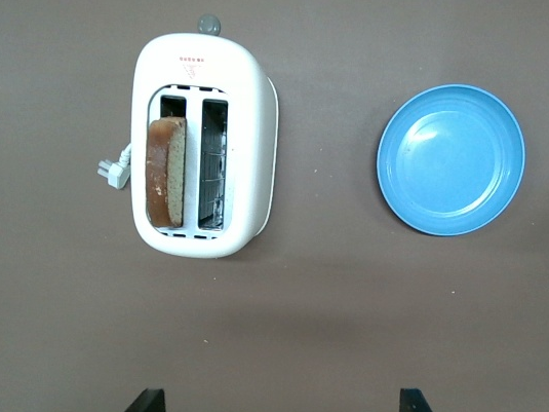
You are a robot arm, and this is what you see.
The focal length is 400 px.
> how wide would u say the blue plate is
Use centimeters.
19.9 centimeters.
> Report the point-to-point distance between the blue plate located at (452, 157) and the white toaster located at (243, 149). Use centimeters.
30.1 centimeters.
